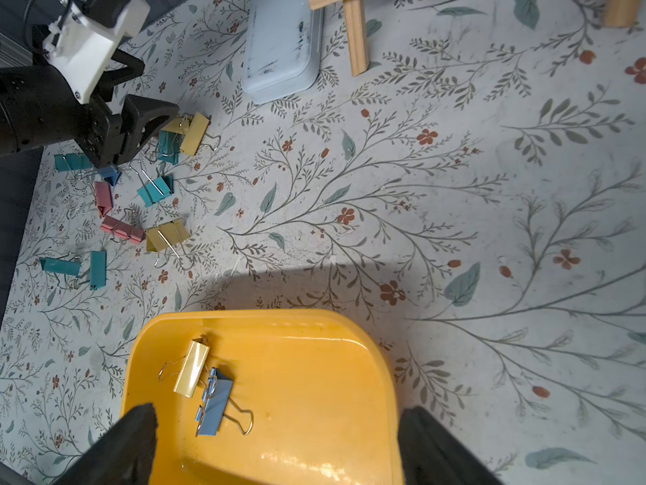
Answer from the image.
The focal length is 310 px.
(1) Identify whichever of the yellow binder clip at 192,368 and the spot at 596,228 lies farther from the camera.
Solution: Of the yellow binder clip at 192,368 and the spot at 596,228, the one sitting further away is the yellow binder clip at 192,368.
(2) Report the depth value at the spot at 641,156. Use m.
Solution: The camera sees the spot at 641,156 at a depth of 0.224 metres.
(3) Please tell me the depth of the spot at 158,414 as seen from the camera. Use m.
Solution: The camera is separated from the spot at 158,414 by 0.279 metres.
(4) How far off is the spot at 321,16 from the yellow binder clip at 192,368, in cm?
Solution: From the yellow binder clip at 192,368 to the spot at 321,16 it is 37.9 centimetres.
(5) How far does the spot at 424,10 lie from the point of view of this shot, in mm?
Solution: The spot at 424,10 has a depth from the camera of 310 millimetres.
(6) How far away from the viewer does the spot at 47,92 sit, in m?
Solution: The spot at 47,92 lies at roughly 0.216 metres from the camera.
